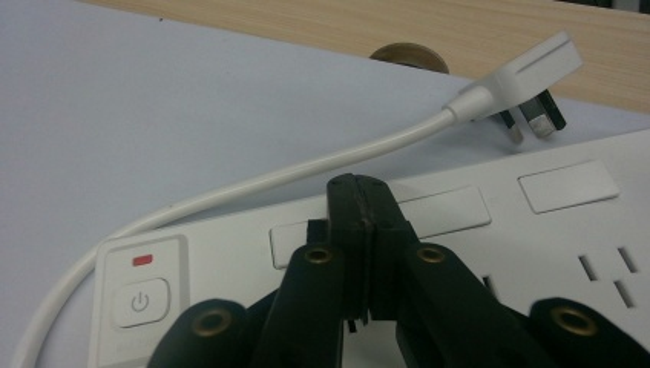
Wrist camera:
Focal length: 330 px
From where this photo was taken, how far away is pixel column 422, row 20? That's 21.3 centimetres.
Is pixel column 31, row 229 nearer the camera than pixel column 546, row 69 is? No
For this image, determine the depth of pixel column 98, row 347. 10.2 centimetres, roughly.
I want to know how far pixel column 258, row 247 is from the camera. Around 11.3 centimetres.
